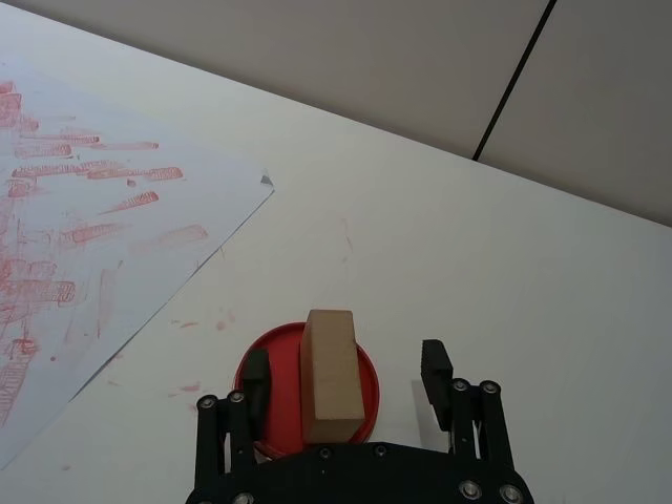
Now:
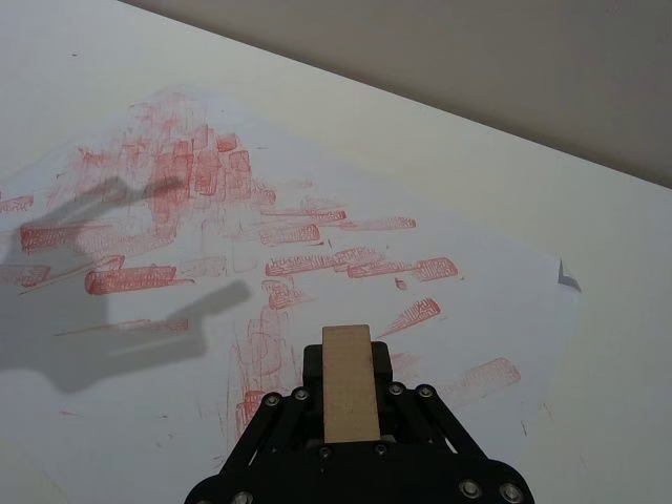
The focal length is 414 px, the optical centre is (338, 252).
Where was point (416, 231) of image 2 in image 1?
[157, 150]
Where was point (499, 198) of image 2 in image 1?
[234, 132]
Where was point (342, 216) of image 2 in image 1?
[96, 140]
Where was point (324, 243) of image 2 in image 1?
[74, 157]
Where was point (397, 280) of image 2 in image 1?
[129, 181]
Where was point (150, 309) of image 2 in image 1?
out of view
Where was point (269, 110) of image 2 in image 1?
[51, 68]
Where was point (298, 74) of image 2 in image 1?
[89, 45]
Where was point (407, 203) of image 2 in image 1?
[155, 133]
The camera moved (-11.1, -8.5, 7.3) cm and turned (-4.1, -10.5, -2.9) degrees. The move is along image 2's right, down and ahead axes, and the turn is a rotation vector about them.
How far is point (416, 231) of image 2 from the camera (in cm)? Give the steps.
Same point in image 1: (157, 150)
Lens distortion: small
Corrected for the turn = (157, 150) rotated by (4.1, 10.5, 2.9) degrees = (245, 118)
Shift in x = 245 - 416 = -171 px
Pixels from centre = 245 - 338 = -93 px
Depth = (focal length * move right - pixels from centre * move ahead) / shift = (414 * (-11.1) - (-93) * 7.3) / (-171) = (-4595.4 - (-678.9)) / (-171) = -3916.5 / (-171) = 22.9 cm
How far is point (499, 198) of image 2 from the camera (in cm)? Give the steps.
Same point in image 1: (234, 132)
Lens distortion: small
Corrected for the turn = (234, 132) rotated by (4.1, 10.5, 2.9) degrees = (317, 100)
Shift in x = 317 - 499 = -182 px
Pixels from centre = 317 - 338 = -21 px
Depth = (focal length * move right - pixels from centre * move ahead) / shift = (414 * (-11.1) - (-21) * 7.3) / (-182) = (-4595.4 - (-153.3)) / (-182) = -4442.1 / (-182) = 24.4 cm
